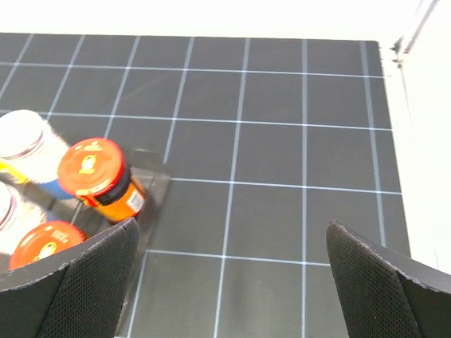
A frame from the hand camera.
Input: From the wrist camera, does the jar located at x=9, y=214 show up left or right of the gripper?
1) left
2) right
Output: 1) left
